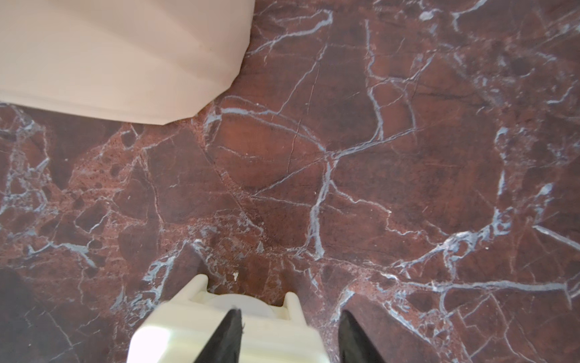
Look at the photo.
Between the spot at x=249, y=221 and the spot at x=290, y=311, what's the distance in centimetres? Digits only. 7.1
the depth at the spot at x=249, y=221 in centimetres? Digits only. 18.5
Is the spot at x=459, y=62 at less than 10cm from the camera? Nope.
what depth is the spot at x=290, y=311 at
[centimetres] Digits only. 15.8
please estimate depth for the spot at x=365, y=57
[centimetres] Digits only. 19.7
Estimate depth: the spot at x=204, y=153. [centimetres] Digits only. 18.4
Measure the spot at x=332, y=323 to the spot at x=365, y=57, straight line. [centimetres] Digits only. 21.2
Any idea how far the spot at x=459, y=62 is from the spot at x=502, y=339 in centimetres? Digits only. 23.2
